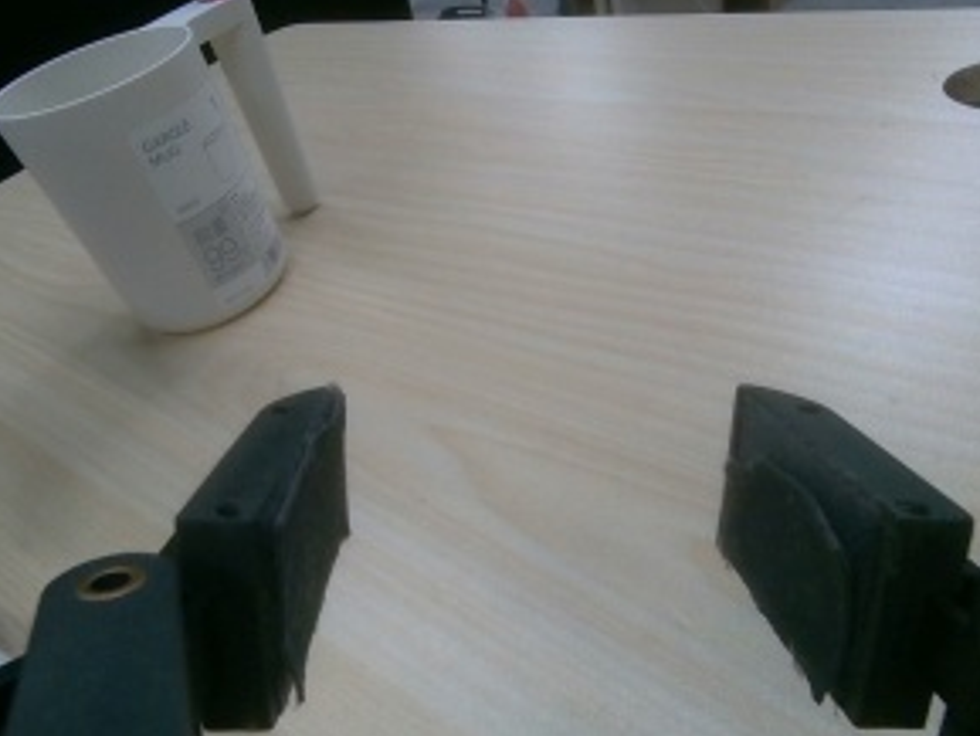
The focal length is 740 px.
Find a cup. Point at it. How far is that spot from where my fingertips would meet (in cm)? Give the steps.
Where the fingertips would meet: pixel (528, 433), depth ≈ 11.2 cm
Cup: pixel (110, 120), depth ≈ 23.5 cm
Forward = object depth - fingertip depth = 23.5 - 11.2 = 12.3 cm
Right of the fingertips ≈ -12.4 cm
Down from the fingertips ≈ -9.3 cm
Straight-line distance = √(forward² + right² + down²) = √(12.3² + (-12.4)² + (-9.3)²) = 19.8 cm
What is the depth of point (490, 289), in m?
0.273
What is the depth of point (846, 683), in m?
0.074
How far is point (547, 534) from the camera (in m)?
0.188
